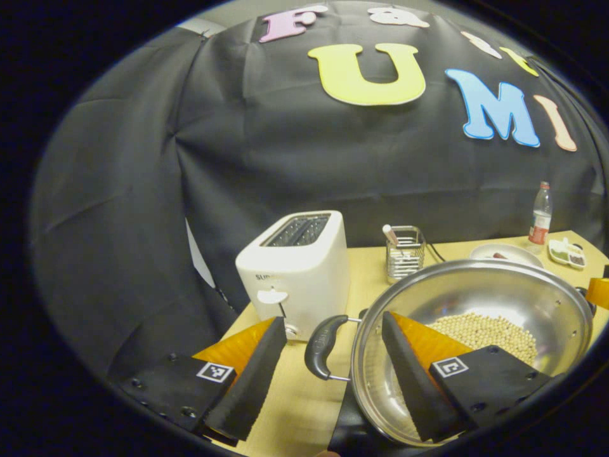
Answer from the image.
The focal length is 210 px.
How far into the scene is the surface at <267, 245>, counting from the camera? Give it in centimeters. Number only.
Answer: 28.0
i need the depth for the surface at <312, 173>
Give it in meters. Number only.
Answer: 0.540
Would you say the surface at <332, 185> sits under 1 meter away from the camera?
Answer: yes
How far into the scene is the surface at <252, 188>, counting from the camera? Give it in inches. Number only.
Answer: 23.4
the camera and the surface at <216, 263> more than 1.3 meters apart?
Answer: no
